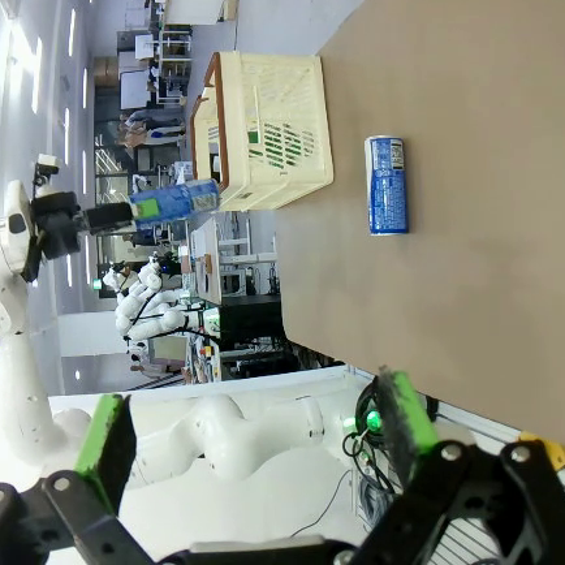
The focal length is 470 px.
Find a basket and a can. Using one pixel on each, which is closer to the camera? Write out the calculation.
Basket: pixel (258, 119), depth ~ 79.3 cm
Can: pixel (383, 149), depth ~ 59.2 cm
Depths: 59.2 < 79.3
Answer: can
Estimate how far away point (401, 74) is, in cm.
59.2
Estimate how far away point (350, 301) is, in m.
0.808
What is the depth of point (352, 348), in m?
0.812
